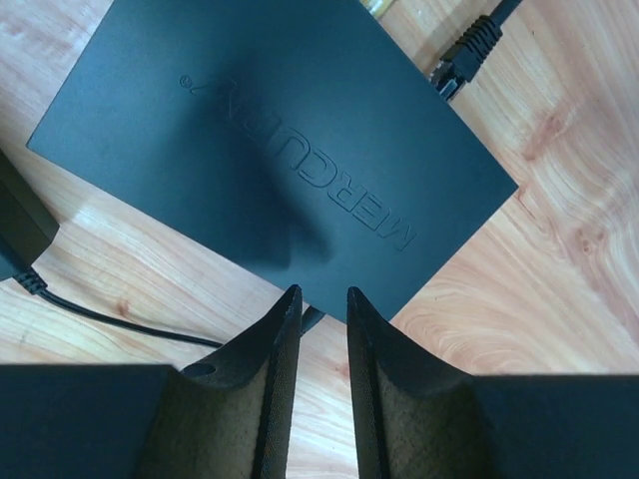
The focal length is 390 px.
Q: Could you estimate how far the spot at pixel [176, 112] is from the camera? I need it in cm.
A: 12.1 cm
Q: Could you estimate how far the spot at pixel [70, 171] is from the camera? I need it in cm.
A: 12.0 cm
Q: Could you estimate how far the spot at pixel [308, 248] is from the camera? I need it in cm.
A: 15.8 cm
